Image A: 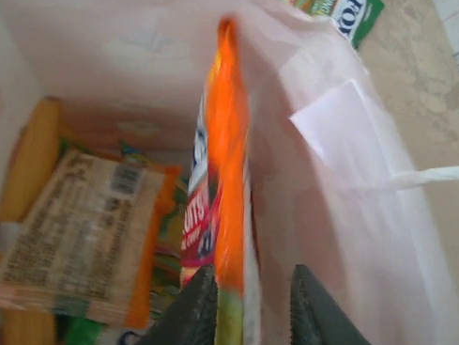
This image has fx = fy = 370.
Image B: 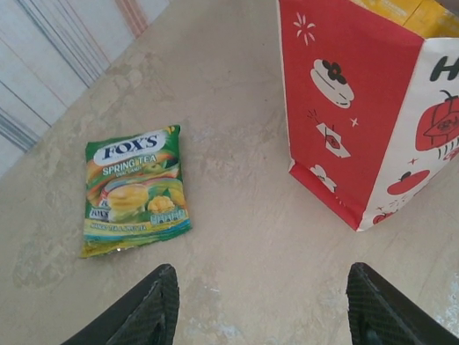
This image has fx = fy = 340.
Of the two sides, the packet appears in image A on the left.
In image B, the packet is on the left.
